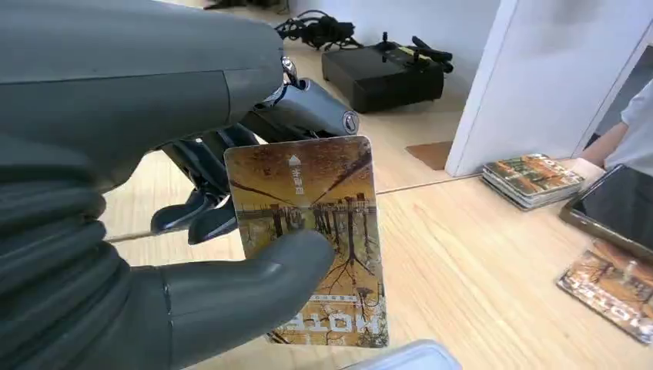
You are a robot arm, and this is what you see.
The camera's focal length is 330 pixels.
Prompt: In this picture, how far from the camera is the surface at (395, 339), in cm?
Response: I'd estimate 16.5 centimetres.

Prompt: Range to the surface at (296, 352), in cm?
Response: 16.1 centimetres.

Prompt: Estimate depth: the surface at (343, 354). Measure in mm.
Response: Its depth is about 160 millimetres.

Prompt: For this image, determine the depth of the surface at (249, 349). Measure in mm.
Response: The camera is 160 millimetres from the surface at (249, 349).

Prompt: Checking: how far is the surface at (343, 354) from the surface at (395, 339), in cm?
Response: 2.7 centimetres

